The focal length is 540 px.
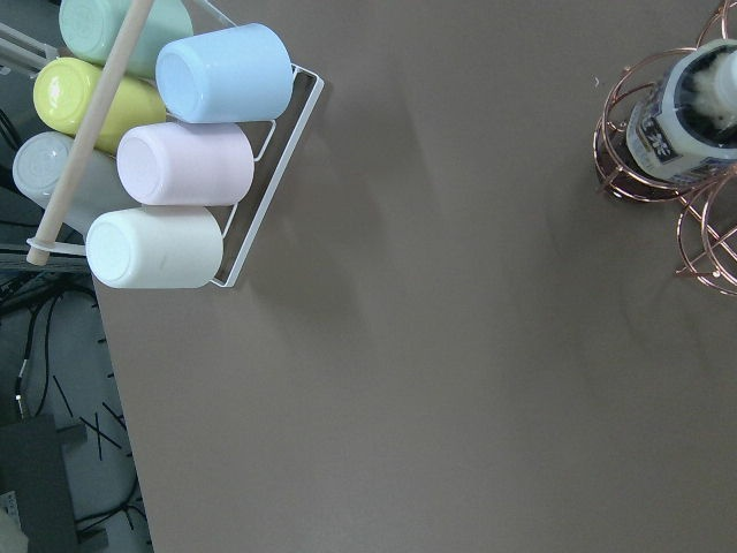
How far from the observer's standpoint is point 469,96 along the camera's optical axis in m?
0.483

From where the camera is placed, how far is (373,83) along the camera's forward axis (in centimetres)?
51.1

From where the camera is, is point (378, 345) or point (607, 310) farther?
point (378, 345)

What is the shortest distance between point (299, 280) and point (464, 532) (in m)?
0.278

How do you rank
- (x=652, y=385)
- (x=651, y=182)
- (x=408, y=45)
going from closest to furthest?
(x=651, y=182), (x=652, y=385), (x=408, y=45)

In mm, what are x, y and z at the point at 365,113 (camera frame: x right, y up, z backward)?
(-3, 159, -513)

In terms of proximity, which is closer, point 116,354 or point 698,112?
point 698,112

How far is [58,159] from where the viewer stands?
0.418 metres

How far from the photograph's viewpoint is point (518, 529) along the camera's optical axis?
0.463 m

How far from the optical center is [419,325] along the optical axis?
493mm

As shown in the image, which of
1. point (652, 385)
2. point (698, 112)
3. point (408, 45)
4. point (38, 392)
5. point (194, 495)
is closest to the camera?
point (698, 112)

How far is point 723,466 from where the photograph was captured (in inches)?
16.41

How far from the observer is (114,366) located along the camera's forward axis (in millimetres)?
597

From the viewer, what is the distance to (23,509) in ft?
4.273

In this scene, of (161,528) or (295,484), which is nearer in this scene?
(295,484)

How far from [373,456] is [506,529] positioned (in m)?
0.131

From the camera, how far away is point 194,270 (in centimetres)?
44.2

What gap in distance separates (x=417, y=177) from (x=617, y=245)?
18.2cm

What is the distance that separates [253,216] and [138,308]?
172 millimetres

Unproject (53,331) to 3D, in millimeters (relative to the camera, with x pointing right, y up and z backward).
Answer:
(-916, -150, -1553)

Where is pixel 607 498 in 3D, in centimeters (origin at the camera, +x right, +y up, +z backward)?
(19.7, -18.1, -44.2)

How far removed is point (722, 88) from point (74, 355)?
166.5 centimetres

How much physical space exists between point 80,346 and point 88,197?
4.140 feet
